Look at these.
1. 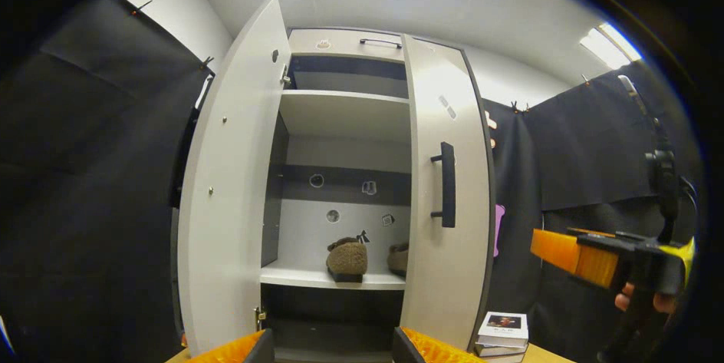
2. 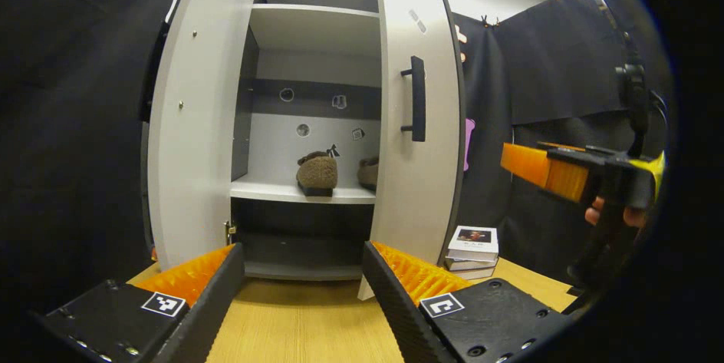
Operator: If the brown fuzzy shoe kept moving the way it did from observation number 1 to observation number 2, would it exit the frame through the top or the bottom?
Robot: the top
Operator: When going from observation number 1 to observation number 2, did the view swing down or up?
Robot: down
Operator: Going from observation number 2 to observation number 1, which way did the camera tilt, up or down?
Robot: up
